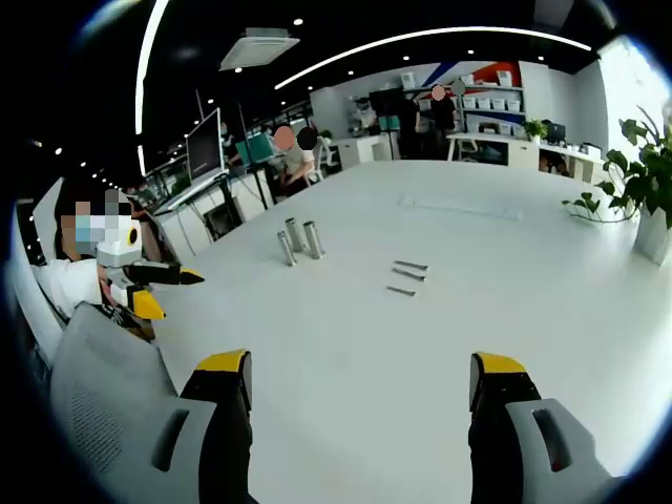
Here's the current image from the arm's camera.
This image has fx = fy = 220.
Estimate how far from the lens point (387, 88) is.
Along the camera's viewing axis, point (387, 88) is 318.8 centimetres out.
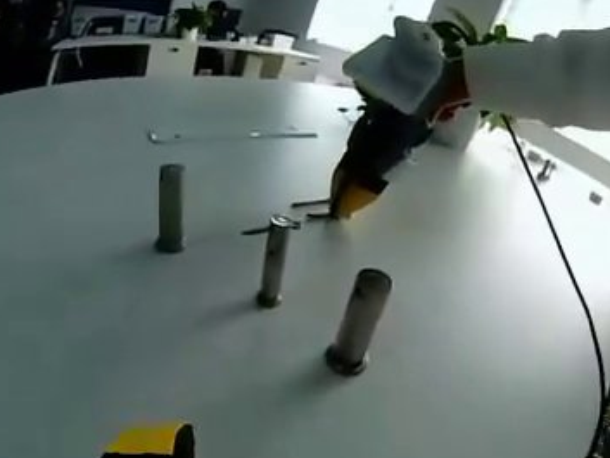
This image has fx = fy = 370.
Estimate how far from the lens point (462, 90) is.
Along the camera's viewing axis, point (462, 90) is 29.1 centimetres out.
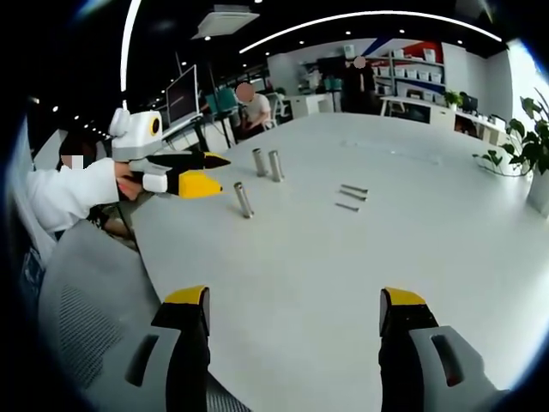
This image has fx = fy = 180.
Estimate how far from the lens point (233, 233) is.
Along the camera's viewing axis, point (233, 233) is 27.8 centimetres out.
